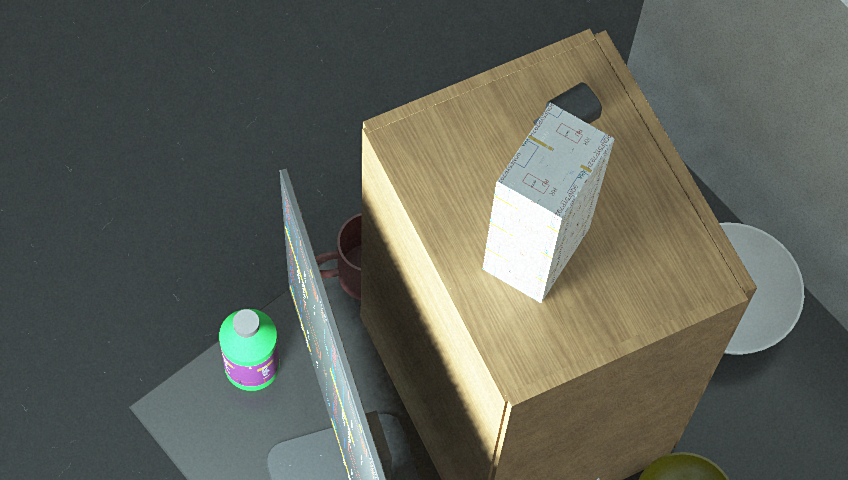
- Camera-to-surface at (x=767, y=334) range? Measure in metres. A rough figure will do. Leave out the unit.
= 2.3
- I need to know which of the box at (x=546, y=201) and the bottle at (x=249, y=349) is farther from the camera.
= bottle
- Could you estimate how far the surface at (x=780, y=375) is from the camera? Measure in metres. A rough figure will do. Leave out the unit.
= 2.3
